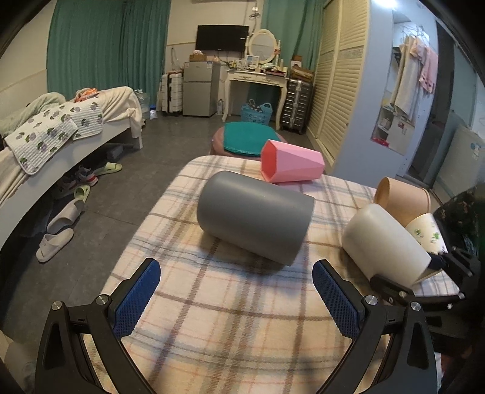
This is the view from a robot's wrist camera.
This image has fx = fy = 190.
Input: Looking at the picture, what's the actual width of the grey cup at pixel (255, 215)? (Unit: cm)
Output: 6.4 cm
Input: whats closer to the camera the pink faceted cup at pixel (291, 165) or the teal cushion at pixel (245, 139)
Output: the pink faceted cup
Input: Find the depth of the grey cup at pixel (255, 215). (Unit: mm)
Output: 153 mm
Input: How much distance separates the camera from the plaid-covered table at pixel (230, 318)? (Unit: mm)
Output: 137 mm
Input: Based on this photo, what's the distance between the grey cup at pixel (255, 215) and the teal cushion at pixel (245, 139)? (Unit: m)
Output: 0.450 m
